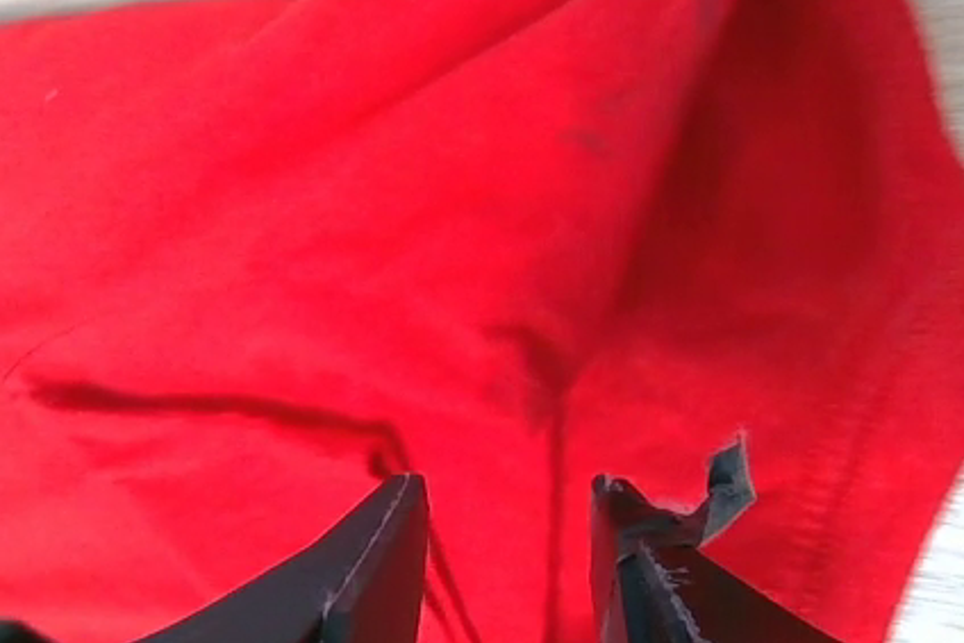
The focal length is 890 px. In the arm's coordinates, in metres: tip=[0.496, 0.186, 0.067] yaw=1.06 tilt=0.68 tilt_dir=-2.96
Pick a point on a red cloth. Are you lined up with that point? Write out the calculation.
Red cloth: at (151, 276)
Going straight down, the gripper lands at: (610, 399)
Error right in the picture ≈ -0.129 m
Error up in the picture ≈ 0.011 m
Picture right, in the arm's axes = (cos(yaw), sin(yaw)) = (cos(1.06), sin(1.06)) = (0.489, 0.872)
Picture up, in the arm's axes = (-sin(yaw), cos(yaw)) = (-0.872, 0.489)
Move = error right × picture right + error up × picture up = -0.129 × (0.489, 0.872) + 0.011 × (-0.872, 0.489) = (-0.073, -0.107) m
Goal = tip + move = (0.496, 0.186) + (-0.073, -0.107) = (0.423, 0.079) m
Distance to move = √((-0.073)² + (-0.107)²) = 0.130 m
Lined up (within 0.02 m)? 0.130 ≥ 0.02, so no
